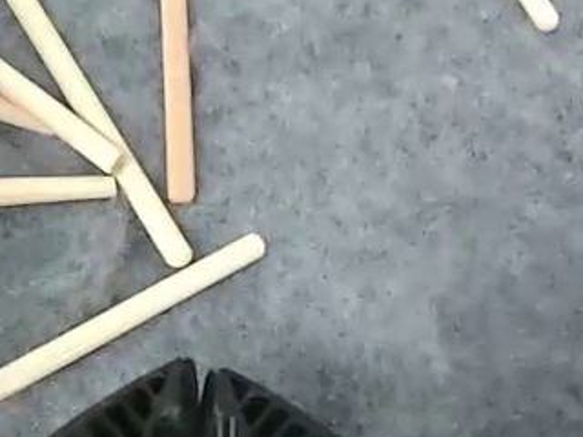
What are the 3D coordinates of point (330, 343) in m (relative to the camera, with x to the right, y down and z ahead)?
(0.009, 0.030, 0.200)

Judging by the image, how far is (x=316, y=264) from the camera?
0.676 feet

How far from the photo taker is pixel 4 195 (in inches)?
7.31

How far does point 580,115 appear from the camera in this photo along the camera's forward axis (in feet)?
0.763

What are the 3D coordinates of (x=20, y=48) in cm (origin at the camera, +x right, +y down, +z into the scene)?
(-6.6, -4.2, 20.1)

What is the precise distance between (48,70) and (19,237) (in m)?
0.042

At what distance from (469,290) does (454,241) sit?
0.013m

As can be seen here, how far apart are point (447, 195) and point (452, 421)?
0.058m

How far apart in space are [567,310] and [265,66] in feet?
0.328

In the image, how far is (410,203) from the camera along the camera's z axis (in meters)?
0.216

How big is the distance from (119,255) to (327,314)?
52 mm

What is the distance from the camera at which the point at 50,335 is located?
0.184 metres

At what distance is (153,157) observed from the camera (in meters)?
0.207

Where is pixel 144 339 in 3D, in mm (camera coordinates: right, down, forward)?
(-34, 28, 189)

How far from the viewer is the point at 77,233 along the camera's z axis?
0.191m

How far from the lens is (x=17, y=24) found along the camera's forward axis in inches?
7.94

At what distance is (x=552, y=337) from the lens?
0.698 feet

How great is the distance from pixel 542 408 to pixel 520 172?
6.2cm
